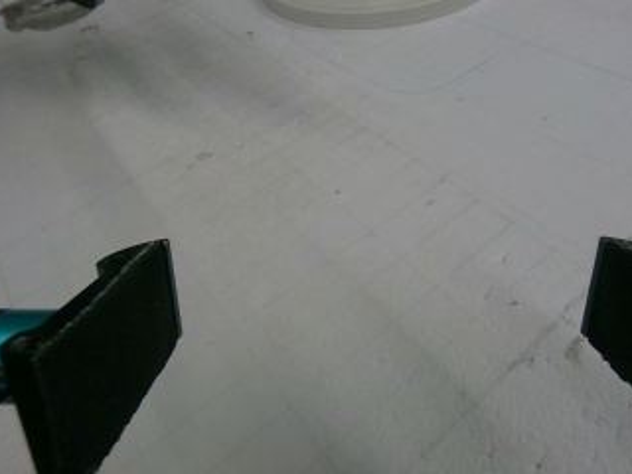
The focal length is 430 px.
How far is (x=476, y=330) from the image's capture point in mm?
152

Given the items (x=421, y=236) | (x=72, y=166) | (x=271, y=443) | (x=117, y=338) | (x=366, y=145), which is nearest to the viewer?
(x=117, y=338)

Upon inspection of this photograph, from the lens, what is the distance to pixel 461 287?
0.165 meters

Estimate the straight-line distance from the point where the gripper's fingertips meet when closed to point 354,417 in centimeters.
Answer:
6.0

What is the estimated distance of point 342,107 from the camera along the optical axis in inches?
9.96

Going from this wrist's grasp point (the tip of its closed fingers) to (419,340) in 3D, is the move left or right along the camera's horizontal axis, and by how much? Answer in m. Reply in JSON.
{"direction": "right", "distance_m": 0.024}

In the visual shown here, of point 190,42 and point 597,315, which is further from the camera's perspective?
point 190,42

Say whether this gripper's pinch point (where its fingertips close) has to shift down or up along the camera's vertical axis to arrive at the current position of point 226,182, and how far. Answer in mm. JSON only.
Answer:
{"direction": "up", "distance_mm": 35}

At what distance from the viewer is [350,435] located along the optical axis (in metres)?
0.137

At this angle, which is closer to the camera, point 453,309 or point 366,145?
point 453,309

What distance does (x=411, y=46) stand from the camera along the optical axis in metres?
0.287

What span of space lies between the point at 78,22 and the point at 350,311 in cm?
39.3

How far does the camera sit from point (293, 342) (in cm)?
16.1

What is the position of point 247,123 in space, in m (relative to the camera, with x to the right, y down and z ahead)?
(-0.040, -0.068, 0.257)

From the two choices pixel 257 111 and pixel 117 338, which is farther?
pixel 257 111

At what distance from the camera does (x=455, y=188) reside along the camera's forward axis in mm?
198

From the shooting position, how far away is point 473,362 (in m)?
0.145

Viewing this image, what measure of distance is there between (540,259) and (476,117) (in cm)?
9.7

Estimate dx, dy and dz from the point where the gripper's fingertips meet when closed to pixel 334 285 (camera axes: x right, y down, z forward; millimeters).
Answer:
(-6, 13, 62)

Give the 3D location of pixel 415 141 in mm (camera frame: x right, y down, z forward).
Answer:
(53, -50, 224)

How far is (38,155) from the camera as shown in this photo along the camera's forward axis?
0.267 m

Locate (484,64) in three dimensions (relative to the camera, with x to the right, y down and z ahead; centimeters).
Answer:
(10.5, -10.8, 26.2)

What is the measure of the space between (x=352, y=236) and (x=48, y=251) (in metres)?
0.147

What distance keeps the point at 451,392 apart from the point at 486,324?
0.029 m

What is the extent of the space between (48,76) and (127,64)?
6.2 centimetres

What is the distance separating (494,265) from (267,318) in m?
0.093

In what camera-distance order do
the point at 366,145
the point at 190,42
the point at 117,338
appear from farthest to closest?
the point at 190,42 → the point at 366,145 → the point at 117,338
